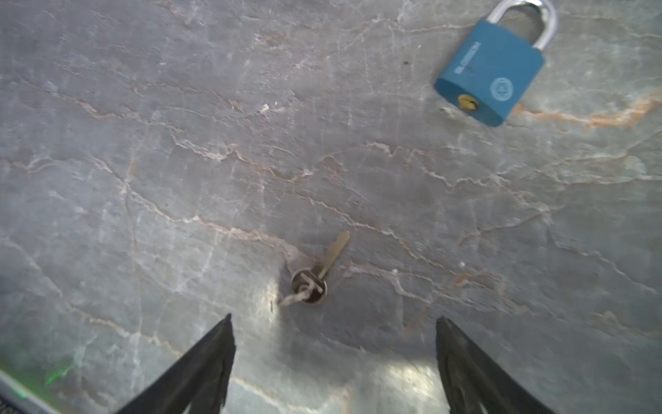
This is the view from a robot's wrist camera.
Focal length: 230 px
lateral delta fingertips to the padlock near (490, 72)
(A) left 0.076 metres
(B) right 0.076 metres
B
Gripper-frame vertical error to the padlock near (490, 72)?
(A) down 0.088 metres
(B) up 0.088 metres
B
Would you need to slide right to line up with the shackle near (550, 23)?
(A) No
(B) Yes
B
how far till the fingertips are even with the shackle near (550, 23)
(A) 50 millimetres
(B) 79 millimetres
B
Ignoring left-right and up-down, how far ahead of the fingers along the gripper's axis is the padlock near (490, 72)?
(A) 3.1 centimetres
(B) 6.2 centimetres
B
